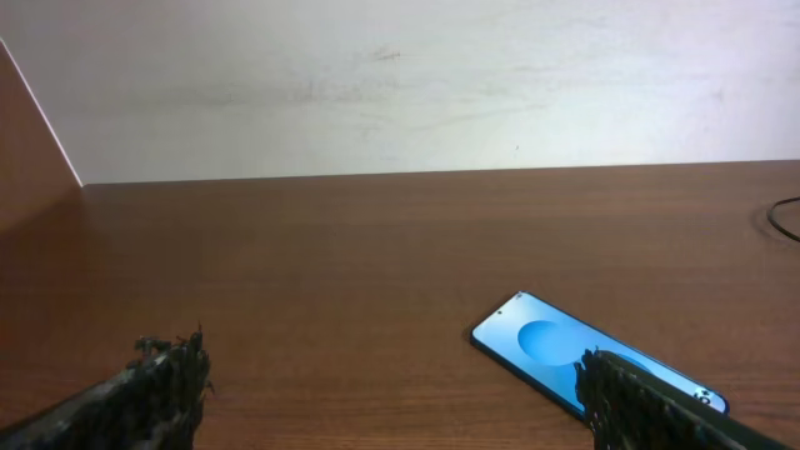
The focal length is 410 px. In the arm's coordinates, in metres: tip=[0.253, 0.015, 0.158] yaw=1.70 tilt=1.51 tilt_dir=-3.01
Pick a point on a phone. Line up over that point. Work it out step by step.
Phone: pixel (531, 336)
Where the gripper would land: below the image
Error right in the image ~ 0.092 m
Error up in the image ~ 0.168 m
Image right, in the arm's axes = (cos(yaw), sin(yaw)) = (cos(1.70), sin(1.70)) = (-0.129, 0.992)
Image up, in the arm's axes = (-sin(yaw), cos(yaw)) = (-0.992, -0.129)
Move = error right * image right + error up * image up = 0.092 * (-0.129, 0.992) + 0.168 * (-0.992, -0.129) = (-0.179, 0.070) m
Target = tip + move = (0.253, 0.015) + (-0.179, 0.070) = (0.074, 0.085) m
Distance to move = sqrt((-0.179)**2 + 0.070**2) = 0.192 m
Already lined up (within 0.02 m)? 0.192 >= 0.02, so no
